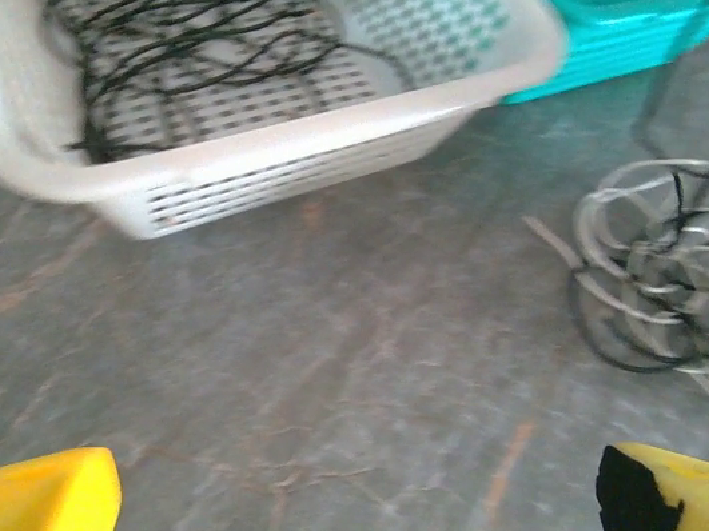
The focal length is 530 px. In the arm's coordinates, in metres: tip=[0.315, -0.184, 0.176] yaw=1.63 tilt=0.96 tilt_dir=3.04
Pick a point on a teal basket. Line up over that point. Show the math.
Teal basket: pixel (624, 7)
Going straight down, the gripper lands at: (277, 525)
Error right in the picture ≈ 0.162 m
Error up in the picture ≈ 0.247 m
Picture right, in the arm's axes = (cos(yaw), sin(yaw)) = (cos(1.63), sin(1.63)) = (-0.059, 0.998)
Picture up, in the arm's axes = (-sin(yaw), cos(yaw)) = (-0.998, -0.059)
Move = error right * picture right + error up * picture up = 0.162 * (-0.059, 0.998) + 0.247 * (-0.998, -0.059) = (-0.256, 0.147) m
New position = tip + move = (0.315, -0.184) + (-0.256, 0.147) = (0.059, -0.037) m
Distance to move = sqrt((-0.256)^2 + 0.147^2) = 0.295 m
Lined up before moving (within 0.02 m)? 0.295 >= 0.02, so no
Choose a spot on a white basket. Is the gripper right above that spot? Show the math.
White basket: pixel (466, 23)
Going straight down, the gripper lands at: (277, 525)
Error right in the picture ≈ 0.086 m
Error up in the picture ≈ 0.256 m
Picture right, in the arm's axes = (cos(yaw), sin(yaw)) = (cos(1.63), sin(1.63)) = (-0.059, 0.998)
Picture up, in the arm's axes = (-sin(yaw), cos(yaw)) = (-0.998, -0.059)
Move = error right * picture right + error up * picture up = 0.086 * (-0.059, 0.998) + 0.256 * (-0.998, -0.059) = (-0.261, 0.071) m
New position = tip + move = (0.315, -0.184) + (-0.261, 0.071) = (0.054, -0.113) m
Distance to move = sqrt((-0.261)^2 + 0.071^2) = 0.270 m
Lined up (within 0.02 m)? 0.270 >= 0.02, so no
